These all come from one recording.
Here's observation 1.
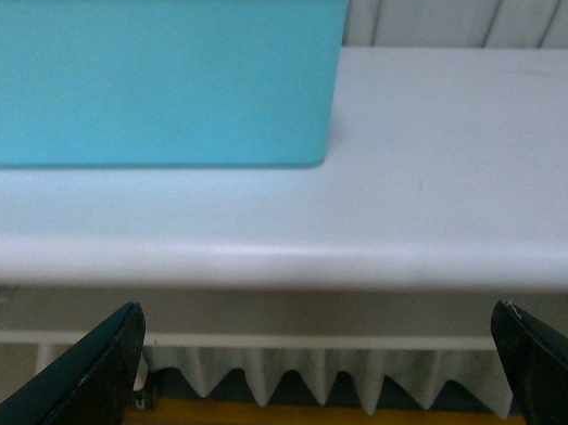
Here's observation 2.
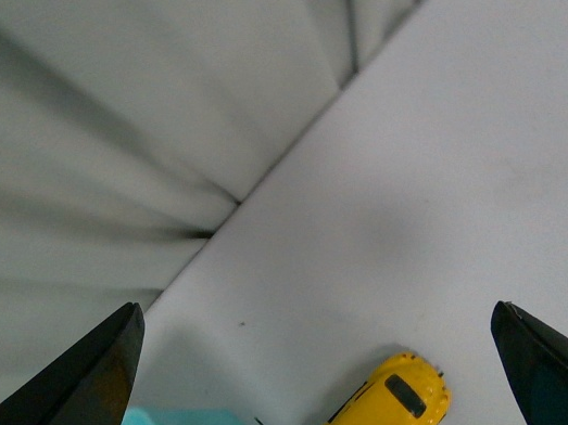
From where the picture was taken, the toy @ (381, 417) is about 245 millimetres away.
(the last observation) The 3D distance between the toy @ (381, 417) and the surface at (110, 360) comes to 206 millimetres.
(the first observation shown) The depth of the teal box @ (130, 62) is 243 millimetres.
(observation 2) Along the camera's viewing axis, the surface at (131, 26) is 174 millimetres out.
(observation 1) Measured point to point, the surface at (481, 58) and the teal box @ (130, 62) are 478 millimetres apart.
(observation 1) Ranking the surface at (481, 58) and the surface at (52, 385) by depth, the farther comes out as the surface at (481, 58).
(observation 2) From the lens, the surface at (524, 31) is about 319 millimetres away.
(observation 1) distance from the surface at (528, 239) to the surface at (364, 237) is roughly 90 millimetres
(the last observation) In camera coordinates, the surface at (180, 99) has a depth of 223 millimetres.
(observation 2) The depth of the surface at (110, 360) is 81 millimetres.
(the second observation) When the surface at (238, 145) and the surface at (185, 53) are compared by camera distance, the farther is the surface at (238, 145).
